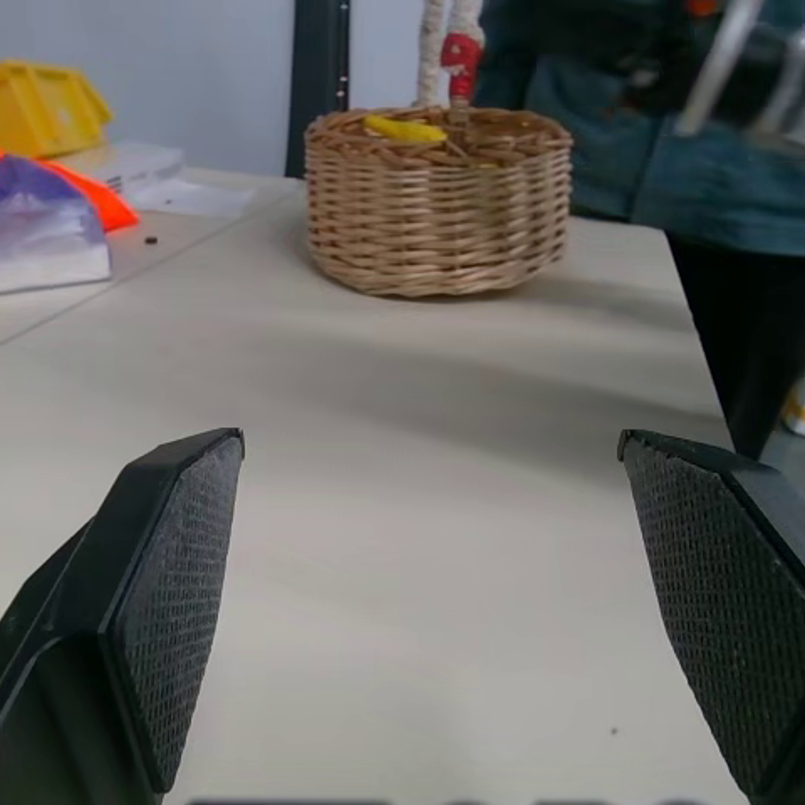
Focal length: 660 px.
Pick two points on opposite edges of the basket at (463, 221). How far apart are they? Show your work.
Real size ~ 17.8 cm
Opposite edges: (356, 109), (521, 283)
Size in pixels = sqrt((521 - 356)**2 + (283 - 109)**2) = 240 px
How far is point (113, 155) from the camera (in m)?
0.692
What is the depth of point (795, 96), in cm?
29.1
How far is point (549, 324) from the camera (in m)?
0.432
